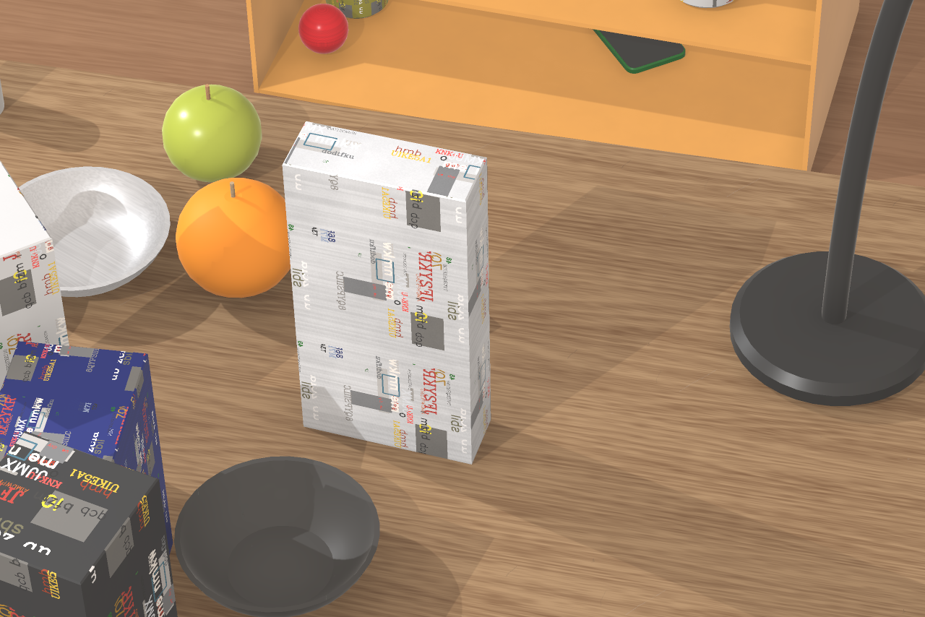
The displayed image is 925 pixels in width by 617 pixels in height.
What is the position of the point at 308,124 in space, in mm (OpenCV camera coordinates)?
(-79, -95, 1494)

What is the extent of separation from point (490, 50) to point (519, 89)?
74mm

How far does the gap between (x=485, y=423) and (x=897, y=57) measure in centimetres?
169.3

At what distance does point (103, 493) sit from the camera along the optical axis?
4.315ft

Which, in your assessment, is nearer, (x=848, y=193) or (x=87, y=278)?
(x=848, y=193)

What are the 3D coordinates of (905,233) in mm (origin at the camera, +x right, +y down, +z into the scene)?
(262, -45, 1714)

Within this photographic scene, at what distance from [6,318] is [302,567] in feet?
0.689

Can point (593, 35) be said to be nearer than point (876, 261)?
No

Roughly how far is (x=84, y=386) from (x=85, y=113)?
1.330ft

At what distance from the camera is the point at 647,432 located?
1604 millimetres

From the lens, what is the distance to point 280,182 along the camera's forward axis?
175.5 centimetres

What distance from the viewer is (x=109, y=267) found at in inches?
66.88

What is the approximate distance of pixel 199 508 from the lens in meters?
1.536

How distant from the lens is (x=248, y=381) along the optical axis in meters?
1.637

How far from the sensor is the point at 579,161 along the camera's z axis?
5.787ft

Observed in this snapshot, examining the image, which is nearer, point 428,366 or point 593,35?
point 428,366

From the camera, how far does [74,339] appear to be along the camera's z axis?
5.456ft
